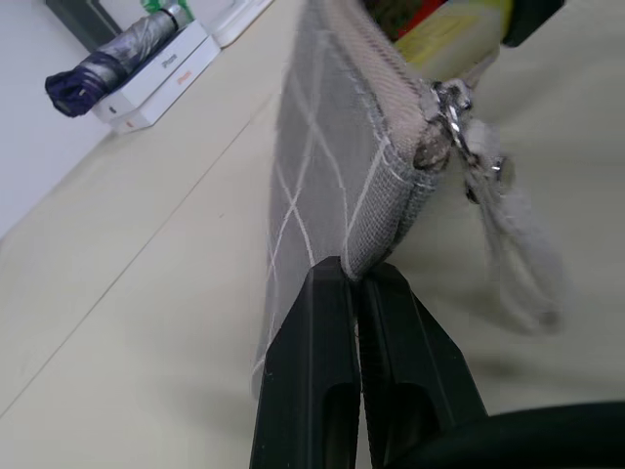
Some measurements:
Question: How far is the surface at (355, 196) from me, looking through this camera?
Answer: 0.077 m.

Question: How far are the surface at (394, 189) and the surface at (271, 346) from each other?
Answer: 0.035 m.

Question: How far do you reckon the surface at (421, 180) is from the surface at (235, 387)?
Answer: 0.119 m.

